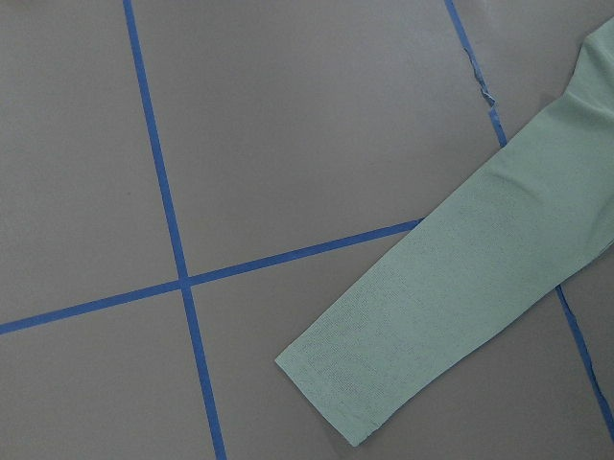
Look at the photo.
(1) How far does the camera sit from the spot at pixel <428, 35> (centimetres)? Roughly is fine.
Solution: Approx. 57 cm.
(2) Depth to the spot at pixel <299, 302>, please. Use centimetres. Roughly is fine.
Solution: Approx. 48 cm.
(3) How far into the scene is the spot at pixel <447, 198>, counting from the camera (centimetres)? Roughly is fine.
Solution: Approx. 52 cm.
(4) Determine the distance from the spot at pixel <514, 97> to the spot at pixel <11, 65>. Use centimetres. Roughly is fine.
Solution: Approx. 61 cm.
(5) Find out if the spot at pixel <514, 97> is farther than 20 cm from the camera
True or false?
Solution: True.
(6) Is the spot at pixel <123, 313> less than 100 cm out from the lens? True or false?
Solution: True.
